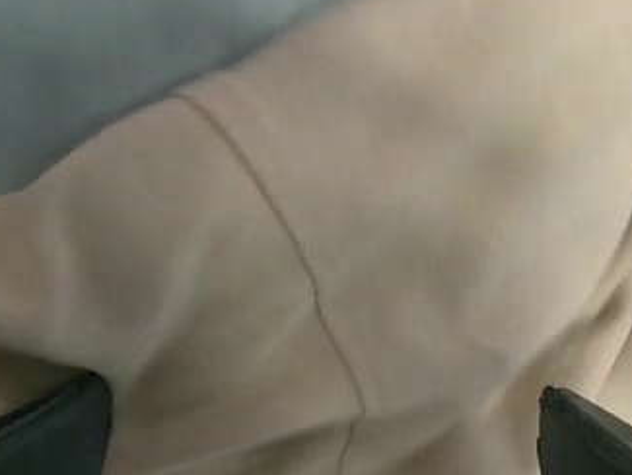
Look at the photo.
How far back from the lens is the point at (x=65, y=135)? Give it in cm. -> 13.5 cm.
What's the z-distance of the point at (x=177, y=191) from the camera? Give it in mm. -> 137 mm.
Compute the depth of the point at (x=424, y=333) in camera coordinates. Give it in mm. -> 168 mm.
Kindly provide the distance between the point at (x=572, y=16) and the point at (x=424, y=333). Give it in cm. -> 7.8 cm.
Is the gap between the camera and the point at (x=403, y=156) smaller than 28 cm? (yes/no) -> Yes.
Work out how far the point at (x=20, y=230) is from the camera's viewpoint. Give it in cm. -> 12.8 cm.
